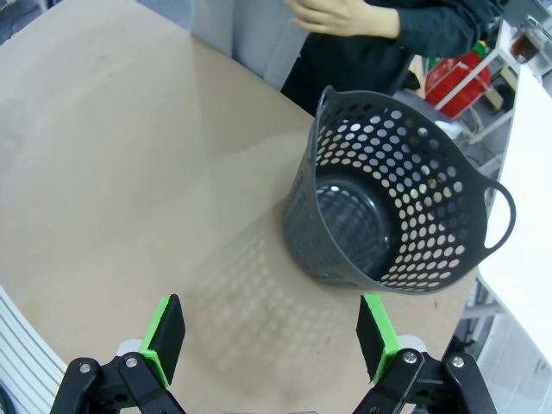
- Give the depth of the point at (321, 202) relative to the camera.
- 20.4in
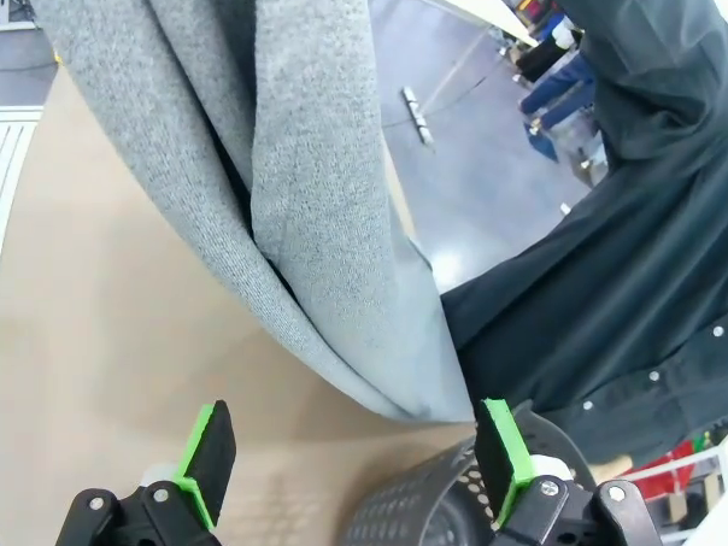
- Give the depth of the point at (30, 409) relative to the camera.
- 13.0in
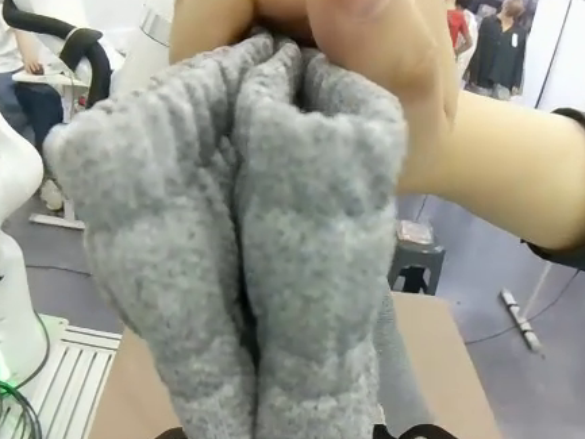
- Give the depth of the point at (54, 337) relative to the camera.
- 33.8in
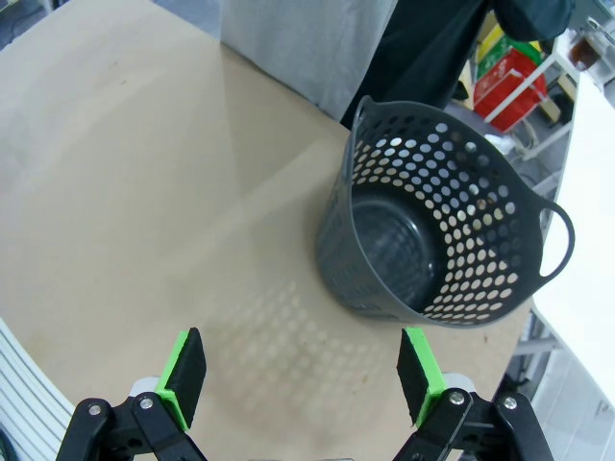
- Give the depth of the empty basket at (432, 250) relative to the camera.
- 20.9in
